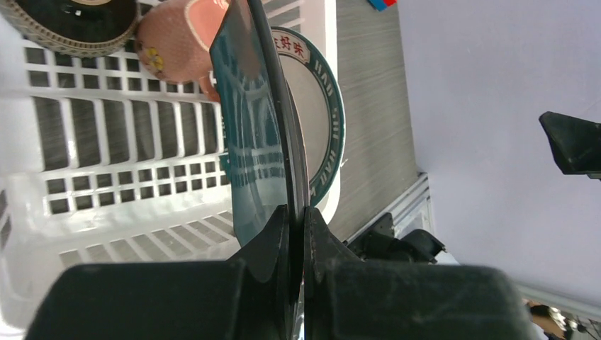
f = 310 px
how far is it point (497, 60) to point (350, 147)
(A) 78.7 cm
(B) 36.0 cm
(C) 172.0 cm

B

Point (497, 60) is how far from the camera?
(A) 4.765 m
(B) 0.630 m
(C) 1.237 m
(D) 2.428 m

B

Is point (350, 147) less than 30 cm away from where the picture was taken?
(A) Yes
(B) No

B

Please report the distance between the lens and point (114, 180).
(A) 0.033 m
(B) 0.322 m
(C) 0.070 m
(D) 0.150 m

B

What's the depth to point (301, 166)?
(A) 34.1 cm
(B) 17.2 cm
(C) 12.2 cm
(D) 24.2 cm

C

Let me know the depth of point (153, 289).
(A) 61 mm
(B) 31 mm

B

